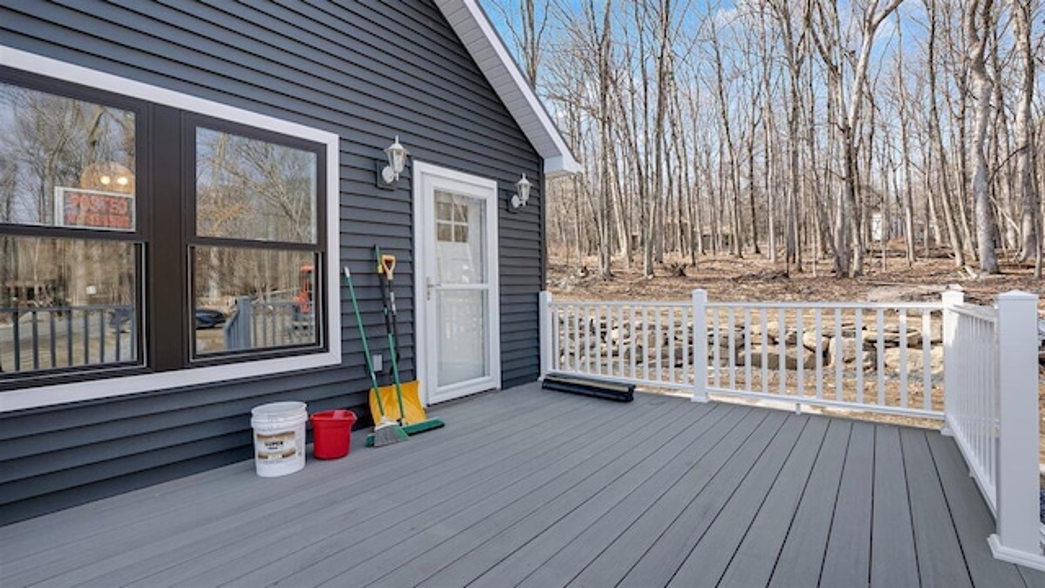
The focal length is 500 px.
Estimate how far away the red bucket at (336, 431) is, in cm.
314.5
